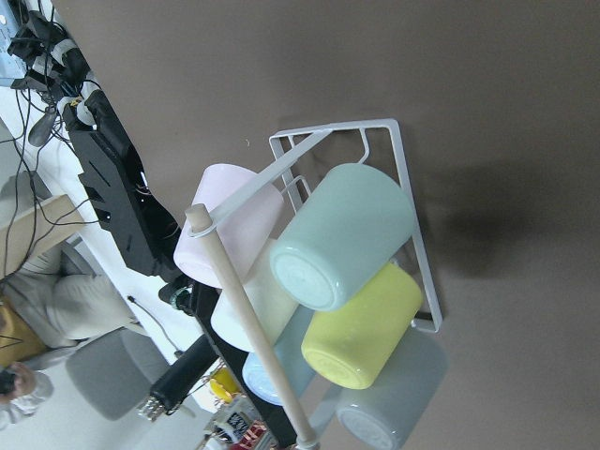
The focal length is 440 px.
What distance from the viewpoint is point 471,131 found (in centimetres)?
32.5

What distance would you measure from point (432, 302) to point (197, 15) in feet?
1.169

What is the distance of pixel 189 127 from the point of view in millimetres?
508

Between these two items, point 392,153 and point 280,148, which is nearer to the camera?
point 392,153

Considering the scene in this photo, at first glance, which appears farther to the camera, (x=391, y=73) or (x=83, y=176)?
(x=83, y=176)

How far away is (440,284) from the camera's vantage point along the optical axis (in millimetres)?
423

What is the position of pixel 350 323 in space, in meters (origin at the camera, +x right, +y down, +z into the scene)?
(0.034, 0.067, 0.302)

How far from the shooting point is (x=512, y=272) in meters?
0.370

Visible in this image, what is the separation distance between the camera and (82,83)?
2.399 feet

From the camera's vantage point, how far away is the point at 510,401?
457 millimetres

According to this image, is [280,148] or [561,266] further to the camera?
[280,148]

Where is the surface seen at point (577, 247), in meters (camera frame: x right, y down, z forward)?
(0.208, 0.015, 0.326)

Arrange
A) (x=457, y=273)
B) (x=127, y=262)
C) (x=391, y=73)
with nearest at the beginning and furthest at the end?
1. (x=391, y=73)
2. (x=457, y=273)
3. (x=127, y=262)

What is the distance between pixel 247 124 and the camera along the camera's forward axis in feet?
1.483

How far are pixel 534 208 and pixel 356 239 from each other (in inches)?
6.28

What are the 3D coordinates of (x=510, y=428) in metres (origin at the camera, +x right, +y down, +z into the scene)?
(0.232, 0.223, 0.481)

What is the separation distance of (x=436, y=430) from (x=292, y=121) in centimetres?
43.5

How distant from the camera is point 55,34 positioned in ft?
2.292

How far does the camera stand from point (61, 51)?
704mm

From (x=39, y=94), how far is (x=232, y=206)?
676mm

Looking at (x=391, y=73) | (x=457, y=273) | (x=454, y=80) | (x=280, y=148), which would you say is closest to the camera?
(x=454, y=80)

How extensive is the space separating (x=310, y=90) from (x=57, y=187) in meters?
0.941

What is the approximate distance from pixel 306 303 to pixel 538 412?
0.319m
